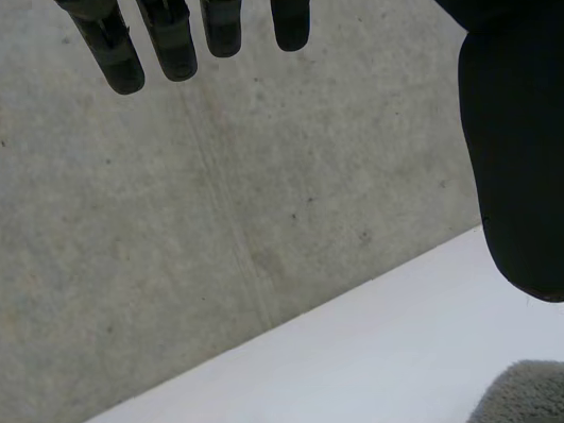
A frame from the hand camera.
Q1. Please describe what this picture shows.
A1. A mottled grey surface meets a plain white area along a diagonal edge, with black gripper parts at the top and right and a fuzzy grey item in the bottom right corner.

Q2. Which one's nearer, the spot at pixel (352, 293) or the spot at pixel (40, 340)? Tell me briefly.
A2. The nearer one is the spot at pixel (40, 340).

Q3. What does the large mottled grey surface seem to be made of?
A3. Concrete, or something that looks like it

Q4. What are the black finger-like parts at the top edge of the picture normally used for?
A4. Gripping and holding objects

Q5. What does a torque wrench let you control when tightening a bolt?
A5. How much turning force is applied

